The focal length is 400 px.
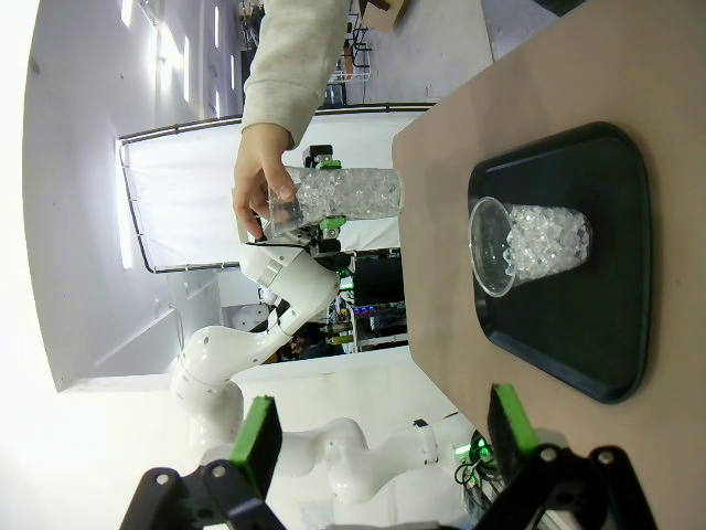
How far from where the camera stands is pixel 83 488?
1.164 metres

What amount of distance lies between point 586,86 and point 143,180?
225.8cm

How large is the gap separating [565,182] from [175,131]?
2067 mm

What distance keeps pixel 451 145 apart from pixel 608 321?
1.706 ft

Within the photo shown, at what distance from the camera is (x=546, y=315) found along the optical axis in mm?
491

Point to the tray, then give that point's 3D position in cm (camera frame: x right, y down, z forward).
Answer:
(601, 177), at (25.5, -10.0, 33.5)

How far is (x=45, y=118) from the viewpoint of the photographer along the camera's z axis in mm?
1792

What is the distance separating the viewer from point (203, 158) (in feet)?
6.647

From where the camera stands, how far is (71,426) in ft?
3.885

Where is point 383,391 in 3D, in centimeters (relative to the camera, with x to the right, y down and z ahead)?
(11.9, 35.8, 123.2)

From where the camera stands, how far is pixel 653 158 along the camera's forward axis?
25.8 centimetres

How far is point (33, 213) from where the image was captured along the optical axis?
5.587ft

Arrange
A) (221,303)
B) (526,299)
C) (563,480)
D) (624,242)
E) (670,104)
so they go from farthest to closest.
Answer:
(221,303) > (526,299) > (624,242) > (670,104) > (563,480)

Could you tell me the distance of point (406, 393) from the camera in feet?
4.050

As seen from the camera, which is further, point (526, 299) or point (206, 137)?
point (206, 137)

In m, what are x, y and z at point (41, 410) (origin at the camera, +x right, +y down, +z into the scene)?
(-1.187, 0.517, 1.190)

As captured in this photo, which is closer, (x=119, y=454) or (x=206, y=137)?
(x=119, y=454)

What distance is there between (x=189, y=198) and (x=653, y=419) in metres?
2.237
